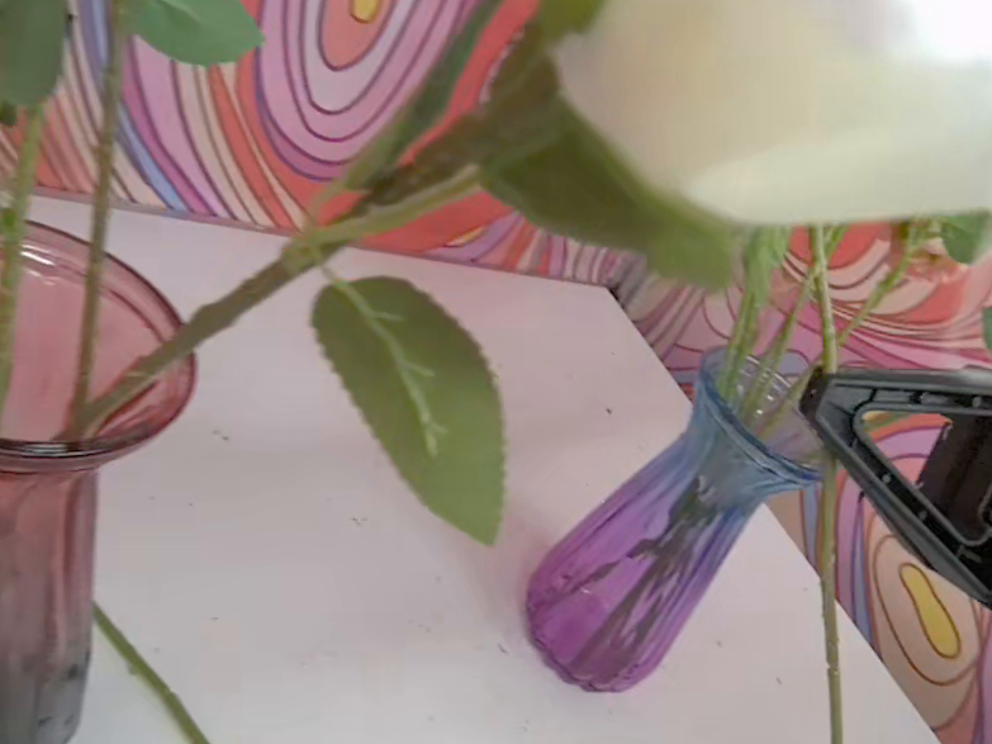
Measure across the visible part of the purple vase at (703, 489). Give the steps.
Actual size ≈ 23.4 cm
Edges: (556, 670), (791, 382)
Apparent size = sqrt((791 - 556)^2 + (670 - 382)^2) = 372 px
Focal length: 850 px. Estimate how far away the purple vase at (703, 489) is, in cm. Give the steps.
Distance from the camera = focal length * actual size / apparent size = 850 * 23.4 / 372 = 53.5 cm
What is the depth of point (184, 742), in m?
0.416
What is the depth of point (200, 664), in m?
0.445
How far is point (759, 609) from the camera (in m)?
0.766
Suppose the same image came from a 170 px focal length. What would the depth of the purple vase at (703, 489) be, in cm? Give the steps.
Distance from the camera = focal length * actual size / apparent size = 170 * 23.4 / 372 = 10.7 cm
